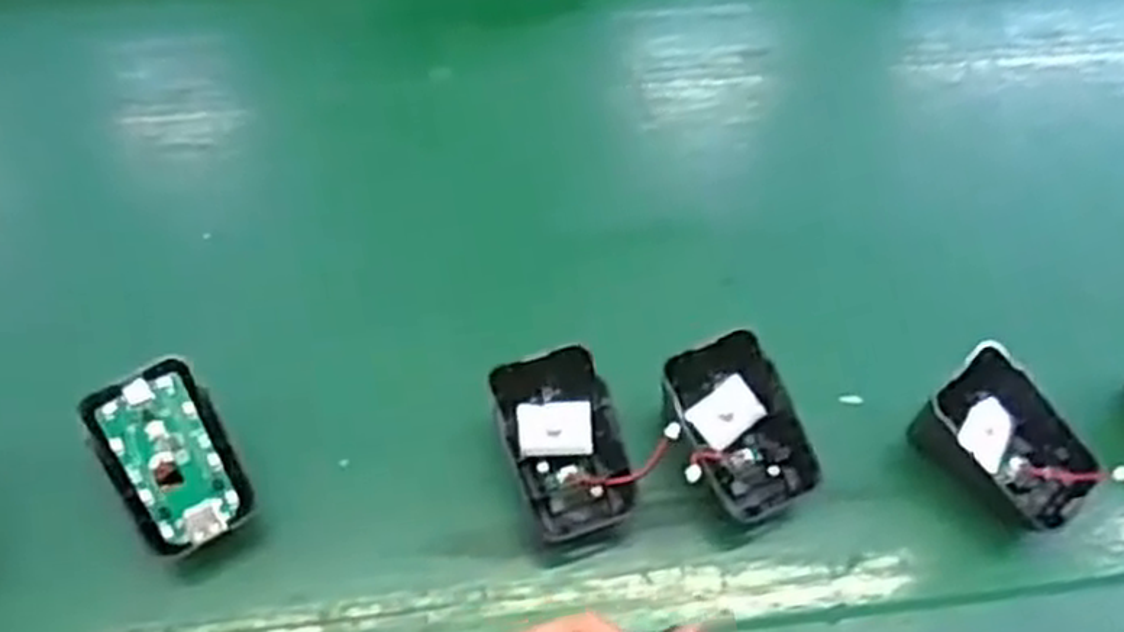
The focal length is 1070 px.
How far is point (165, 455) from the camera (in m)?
0.393
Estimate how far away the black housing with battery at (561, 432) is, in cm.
41.3
